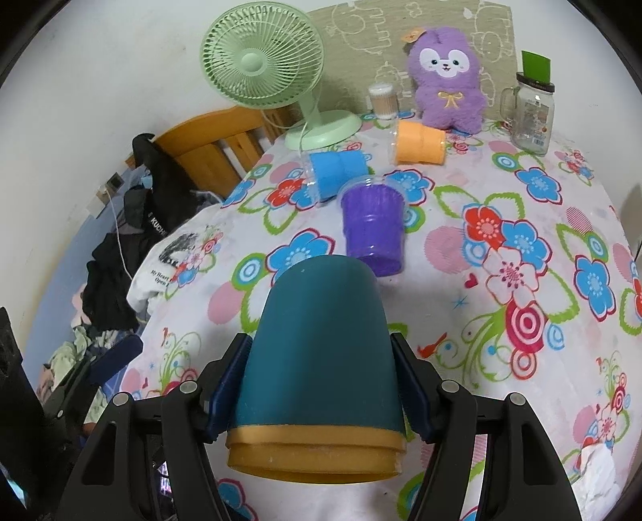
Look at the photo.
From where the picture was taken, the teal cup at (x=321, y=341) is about 8.5 centimeters away.
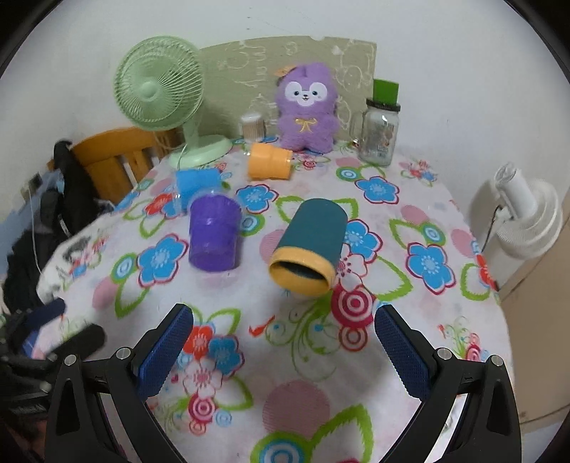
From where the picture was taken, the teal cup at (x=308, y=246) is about 20.3 centimeters away.
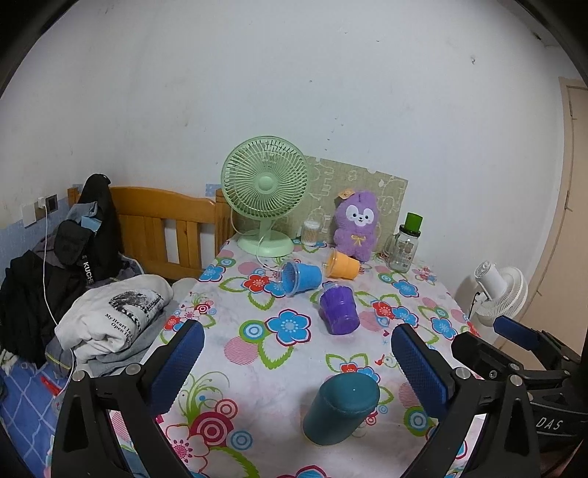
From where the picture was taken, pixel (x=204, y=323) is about 37.5 centimeters away.
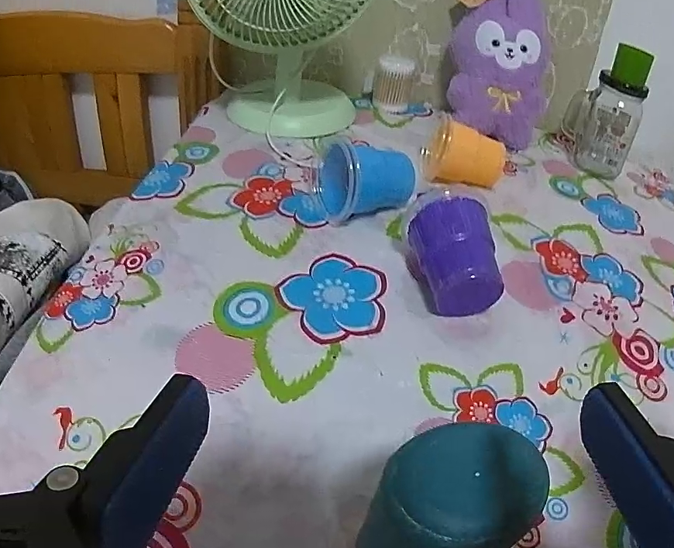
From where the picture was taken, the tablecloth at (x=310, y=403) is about 29.8 centimeters away.
